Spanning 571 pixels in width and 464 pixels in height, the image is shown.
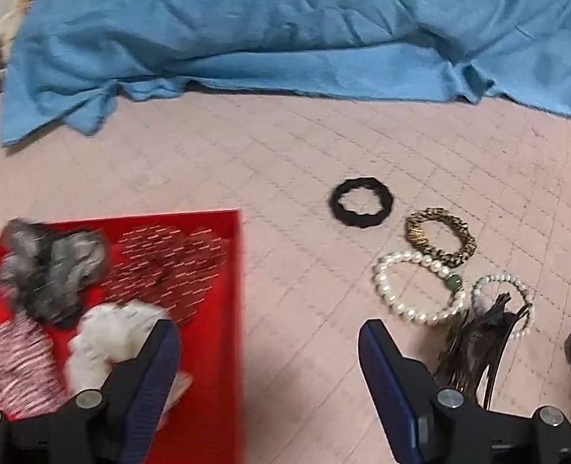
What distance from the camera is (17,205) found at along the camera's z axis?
33.8 cm

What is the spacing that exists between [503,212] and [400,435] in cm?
30.6

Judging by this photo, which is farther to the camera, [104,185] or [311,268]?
[104,185]

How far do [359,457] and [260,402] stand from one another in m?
0.073

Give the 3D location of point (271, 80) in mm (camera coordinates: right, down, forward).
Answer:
(-17, -199, 451)

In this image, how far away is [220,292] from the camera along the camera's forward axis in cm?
25.8

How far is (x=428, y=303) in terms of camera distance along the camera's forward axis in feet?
0.842

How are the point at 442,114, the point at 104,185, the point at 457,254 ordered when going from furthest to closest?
1. the point at 442,114
2. the point at 104,185
3. the point at 457,254

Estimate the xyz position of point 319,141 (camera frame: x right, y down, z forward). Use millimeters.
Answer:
(36, -95, 376)

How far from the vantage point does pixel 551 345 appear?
22.2 cm

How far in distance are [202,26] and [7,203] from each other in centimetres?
33.0

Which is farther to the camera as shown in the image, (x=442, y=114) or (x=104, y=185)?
(x=442, y=114)

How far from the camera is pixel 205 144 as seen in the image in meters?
0.383

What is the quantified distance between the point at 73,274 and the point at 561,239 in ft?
1.397

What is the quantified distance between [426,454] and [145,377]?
2.76 inches

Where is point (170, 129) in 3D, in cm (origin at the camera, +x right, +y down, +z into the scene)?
(-13.6, -12.2, 40.7)

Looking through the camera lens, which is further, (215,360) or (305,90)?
(305,90)

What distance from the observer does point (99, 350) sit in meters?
0.202

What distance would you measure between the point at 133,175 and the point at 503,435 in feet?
1.238

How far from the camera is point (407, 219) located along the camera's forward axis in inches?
12.10

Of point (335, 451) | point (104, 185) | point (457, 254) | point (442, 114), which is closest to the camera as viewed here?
point (335, 451)

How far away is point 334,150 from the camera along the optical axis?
36.6 cm

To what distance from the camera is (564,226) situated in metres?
0.292
